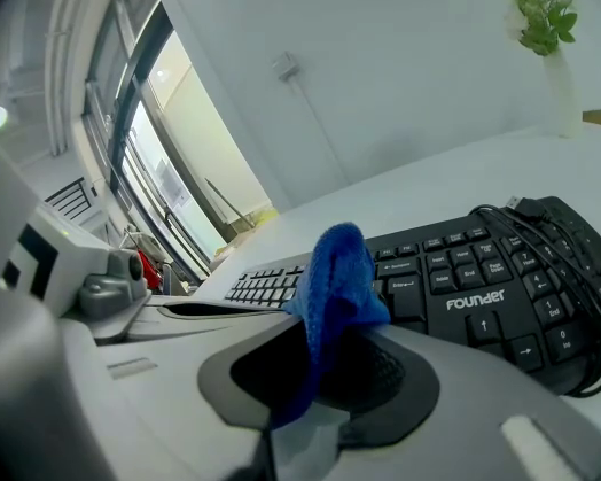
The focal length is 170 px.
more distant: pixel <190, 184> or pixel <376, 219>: pixel <190, 184>
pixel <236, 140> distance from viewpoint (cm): 70.0
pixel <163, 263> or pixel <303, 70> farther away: pixel <163, 263>
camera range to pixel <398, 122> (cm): 44.9
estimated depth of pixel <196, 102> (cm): 99.1
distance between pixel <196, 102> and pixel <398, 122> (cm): 138.5
